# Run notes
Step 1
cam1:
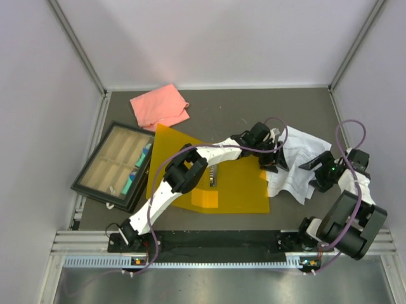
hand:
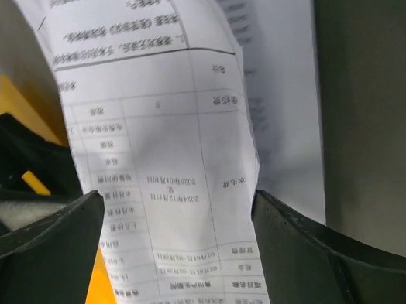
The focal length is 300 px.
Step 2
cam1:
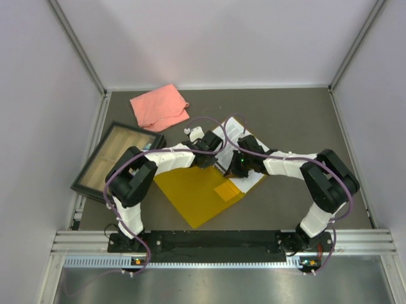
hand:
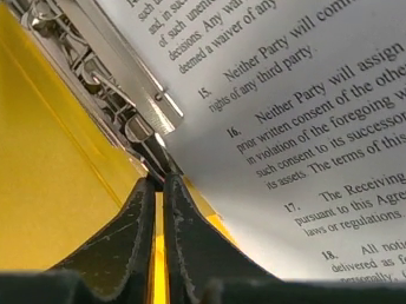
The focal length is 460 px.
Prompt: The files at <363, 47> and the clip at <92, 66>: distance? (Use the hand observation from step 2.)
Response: around 8.0 cm

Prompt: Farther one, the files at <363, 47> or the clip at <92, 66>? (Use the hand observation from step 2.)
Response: the clip

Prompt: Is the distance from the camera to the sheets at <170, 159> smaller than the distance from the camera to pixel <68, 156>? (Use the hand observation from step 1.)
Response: yes

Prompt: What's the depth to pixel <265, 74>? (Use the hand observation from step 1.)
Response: around 13.6 cm

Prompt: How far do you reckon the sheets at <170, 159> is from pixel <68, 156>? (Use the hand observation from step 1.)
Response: around 13.5 cm

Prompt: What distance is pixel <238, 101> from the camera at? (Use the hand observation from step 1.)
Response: around 13.3 cm

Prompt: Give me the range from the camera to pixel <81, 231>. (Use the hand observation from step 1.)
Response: around 11.2 cm

